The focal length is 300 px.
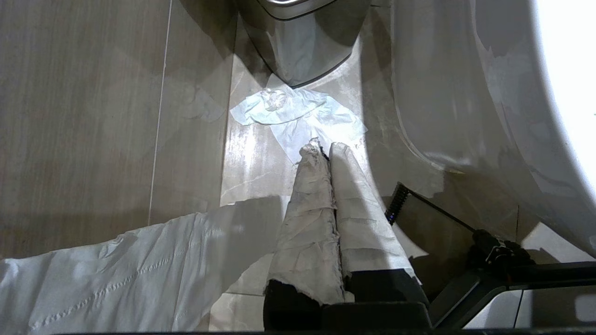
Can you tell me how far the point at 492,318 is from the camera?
0.357 meters

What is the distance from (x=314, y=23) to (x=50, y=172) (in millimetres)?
318

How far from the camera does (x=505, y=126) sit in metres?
0.250

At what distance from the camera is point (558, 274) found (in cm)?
38.2

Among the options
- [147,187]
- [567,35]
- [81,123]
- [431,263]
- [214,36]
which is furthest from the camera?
[431,263]

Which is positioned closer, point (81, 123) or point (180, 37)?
point (81, 123)

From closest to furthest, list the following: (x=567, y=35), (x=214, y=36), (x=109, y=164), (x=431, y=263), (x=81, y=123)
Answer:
(x=567, y=35)
(x=81, y=123)
(x=109, y=164)
(x=214, y=36)
(x=431, y=263)

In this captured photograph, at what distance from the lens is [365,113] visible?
62.0cm

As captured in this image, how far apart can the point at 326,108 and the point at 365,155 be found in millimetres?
123

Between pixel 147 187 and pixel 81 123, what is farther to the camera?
pixel 147 187

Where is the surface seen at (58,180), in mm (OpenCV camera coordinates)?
(-176, 8, 224)

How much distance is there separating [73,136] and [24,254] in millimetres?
88

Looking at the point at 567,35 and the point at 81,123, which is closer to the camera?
the point at 567,35

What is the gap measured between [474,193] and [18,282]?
693mm

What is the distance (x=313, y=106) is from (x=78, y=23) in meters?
0.429

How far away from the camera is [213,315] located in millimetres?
625

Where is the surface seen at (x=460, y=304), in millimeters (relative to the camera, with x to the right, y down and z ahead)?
(207, 171, 383)

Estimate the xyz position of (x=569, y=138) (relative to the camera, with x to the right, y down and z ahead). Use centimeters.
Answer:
(17.6, -2.1, 19.5)

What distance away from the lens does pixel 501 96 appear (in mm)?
248

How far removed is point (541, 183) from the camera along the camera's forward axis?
23.5 centimetres

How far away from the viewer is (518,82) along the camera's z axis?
22.4 cm

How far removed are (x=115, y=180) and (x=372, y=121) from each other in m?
0.477

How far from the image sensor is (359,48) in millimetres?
629
